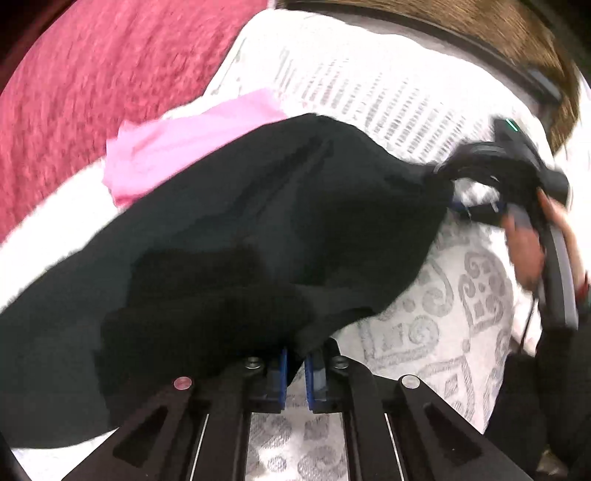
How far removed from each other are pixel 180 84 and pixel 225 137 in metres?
0.169

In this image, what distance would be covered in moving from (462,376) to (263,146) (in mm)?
249

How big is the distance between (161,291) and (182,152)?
0.180 meters

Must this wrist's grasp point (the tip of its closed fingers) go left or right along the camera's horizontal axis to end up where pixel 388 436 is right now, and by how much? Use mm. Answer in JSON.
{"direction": "right", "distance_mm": 24}

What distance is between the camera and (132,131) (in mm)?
221

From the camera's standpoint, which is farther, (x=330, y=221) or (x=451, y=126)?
(x=451, y=126)

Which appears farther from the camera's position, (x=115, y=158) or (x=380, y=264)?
(x=115, y=158)

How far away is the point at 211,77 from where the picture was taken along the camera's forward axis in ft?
0.963

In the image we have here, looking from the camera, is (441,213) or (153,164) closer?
(441,213)

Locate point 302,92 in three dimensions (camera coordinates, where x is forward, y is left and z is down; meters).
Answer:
(0.288, -0.009, -0.253)

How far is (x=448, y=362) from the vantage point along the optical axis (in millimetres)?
126

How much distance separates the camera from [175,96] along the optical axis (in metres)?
0.271

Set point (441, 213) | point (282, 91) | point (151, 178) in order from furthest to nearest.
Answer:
1. point (282, 91)
2. point (151, 178)
3. point (441, 213)

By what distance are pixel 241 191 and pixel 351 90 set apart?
236 mm

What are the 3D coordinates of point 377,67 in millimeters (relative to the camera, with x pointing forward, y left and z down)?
(218, -112, -260)

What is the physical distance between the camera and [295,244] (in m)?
0.160

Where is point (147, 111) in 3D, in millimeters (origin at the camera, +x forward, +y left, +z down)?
(252, 239, -231)

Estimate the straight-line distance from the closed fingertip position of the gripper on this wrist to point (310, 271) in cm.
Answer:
3.4

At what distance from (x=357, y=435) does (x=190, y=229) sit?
161mm

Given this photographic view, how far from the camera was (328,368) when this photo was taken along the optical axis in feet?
0.257

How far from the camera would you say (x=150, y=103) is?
24.6 cm

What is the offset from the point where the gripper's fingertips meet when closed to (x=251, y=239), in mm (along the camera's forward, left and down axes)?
(28, 31, -46)

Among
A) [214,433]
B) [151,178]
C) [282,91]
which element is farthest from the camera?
[282,91]

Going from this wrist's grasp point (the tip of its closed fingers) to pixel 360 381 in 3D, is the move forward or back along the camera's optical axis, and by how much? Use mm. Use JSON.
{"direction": "back", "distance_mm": 64}

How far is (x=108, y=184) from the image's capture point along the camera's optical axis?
0.186 metres

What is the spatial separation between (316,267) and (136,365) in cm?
13.4

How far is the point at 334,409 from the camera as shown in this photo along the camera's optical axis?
67mm
